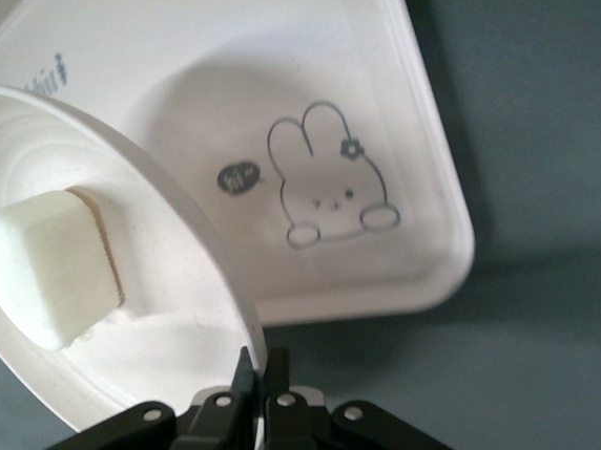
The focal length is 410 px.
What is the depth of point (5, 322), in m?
0.206
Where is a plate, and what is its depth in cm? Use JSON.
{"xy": [170, 338], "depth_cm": 18.4}
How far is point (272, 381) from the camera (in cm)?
13.4
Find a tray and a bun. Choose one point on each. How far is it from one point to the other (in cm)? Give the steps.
Tray: at (365, 118), depth ≈ 16.3 cm
Bun: at (44, 264), depth ≈ 15.5 cm
Gap across the image ≈ 13.7 cm
Depth gap = 16.3 - 15.5 = 0.8 cm
Straight-line distance = √(gap across the image² + depth gap²) = √(13.7² + 0.8²) = 13.7 cm
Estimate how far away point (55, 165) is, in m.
0.162
